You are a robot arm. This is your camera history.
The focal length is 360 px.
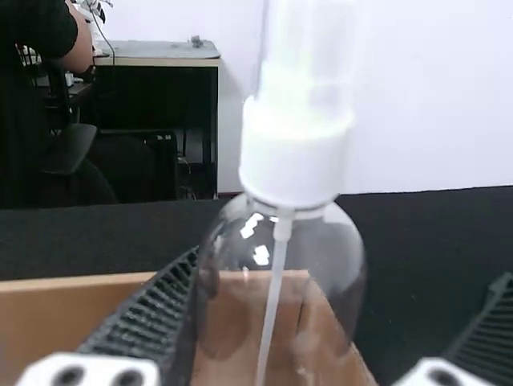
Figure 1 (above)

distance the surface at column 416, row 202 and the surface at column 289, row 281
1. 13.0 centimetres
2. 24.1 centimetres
2
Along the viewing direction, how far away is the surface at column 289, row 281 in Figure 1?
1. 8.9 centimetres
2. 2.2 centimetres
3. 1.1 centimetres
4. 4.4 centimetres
1
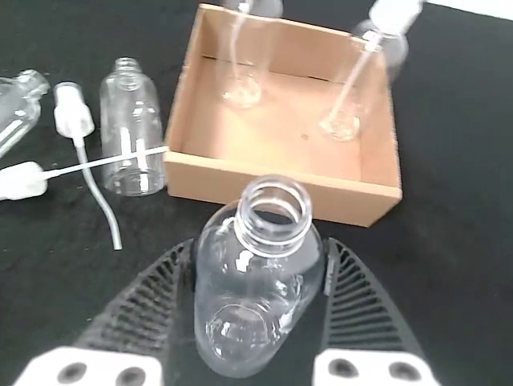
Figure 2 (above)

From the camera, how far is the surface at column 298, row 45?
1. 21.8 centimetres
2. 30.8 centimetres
2
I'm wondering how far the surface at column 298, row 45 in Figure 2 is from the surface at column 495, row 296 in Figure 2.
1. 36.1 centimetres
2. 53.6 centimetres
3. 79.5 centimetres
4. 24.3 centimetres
4
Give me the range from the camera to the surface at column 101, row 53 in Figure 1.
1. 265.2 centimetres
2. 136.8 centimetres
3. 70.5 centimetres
2
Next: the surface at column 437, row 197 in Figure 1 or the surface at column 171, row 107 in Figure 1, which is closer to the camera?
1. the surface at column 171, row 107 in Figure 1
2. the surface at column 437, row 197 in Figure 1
2
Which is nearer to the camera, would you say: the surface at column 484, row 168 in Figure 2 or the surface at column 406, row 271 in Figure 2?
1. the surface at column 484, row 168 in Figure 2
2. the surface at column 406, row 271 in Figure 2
2
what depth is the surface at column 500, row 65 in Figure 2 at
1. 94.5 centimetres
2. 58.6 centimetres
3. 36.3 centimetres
3
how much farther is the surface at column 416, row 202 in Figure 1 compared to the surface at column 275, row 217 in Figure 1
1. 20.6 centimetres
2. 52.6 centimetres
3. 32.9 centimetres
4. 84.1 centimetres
1
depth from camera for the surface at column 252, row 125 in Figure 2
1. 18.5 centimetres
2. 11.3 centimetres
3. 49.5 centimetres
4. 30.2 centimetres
4
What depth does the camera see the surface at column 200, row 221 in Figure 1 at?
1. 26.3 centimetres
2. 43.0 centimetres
1
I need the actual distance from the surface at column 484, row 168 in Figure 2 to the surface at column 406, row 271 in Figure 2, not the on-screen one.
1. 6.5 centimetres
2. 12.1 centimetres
2
